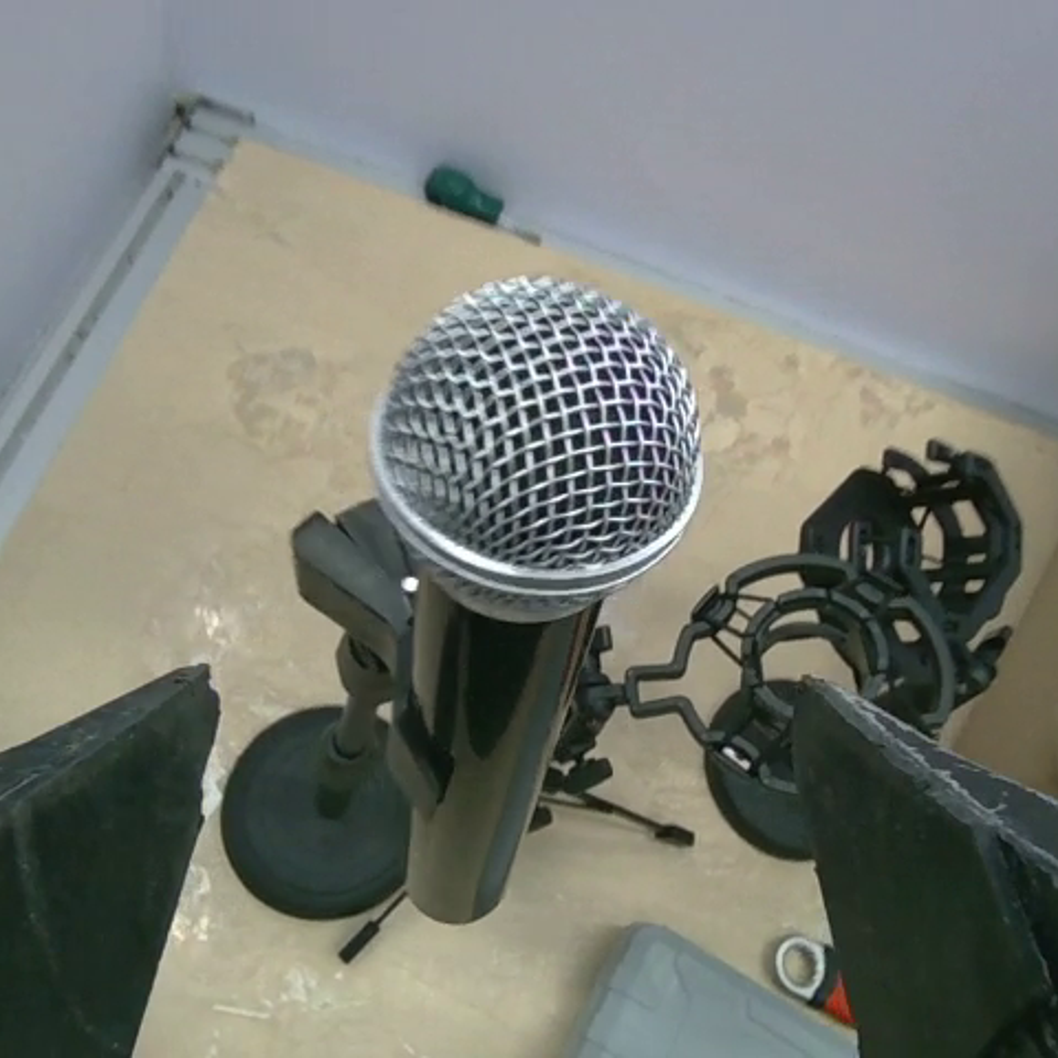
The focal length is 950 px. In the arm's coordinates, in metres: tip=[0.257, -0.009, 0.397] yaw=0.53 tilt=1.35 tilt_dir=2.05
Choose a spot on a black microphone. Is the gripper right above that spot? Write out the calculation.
Black microphone: pixel (534, 472)
Where the gripper would land: (422, 824)
Error right in the picture: about -0.004 m
Error up in the picture: about 0.020 m
Picture right, in the arm's axes = (cos(yaw), sin(yaw)) = (cos(0.53), sin(0.53)) = (0.863, 0.506)
Picture up, in the arm's axes = (-sin(yaw), cos(yaw)) = (-0.506, 0.863)
Move = error right * picture right + error up * picture up = -0.004 * (0.863, 0.506) + 0.020 * (-0.506, 0.863) = (-0.014, 0.015) m
Goal = tip + move = (0.257, -0.009) + (-0.014, 0.015) = (0.243, 0.006) m
Length of the move = sqrt((-0.014)^2 + 0.015^2) = 0.021 m
Lined up (within 0.02 m)? 0.021 >= 0.02, so no
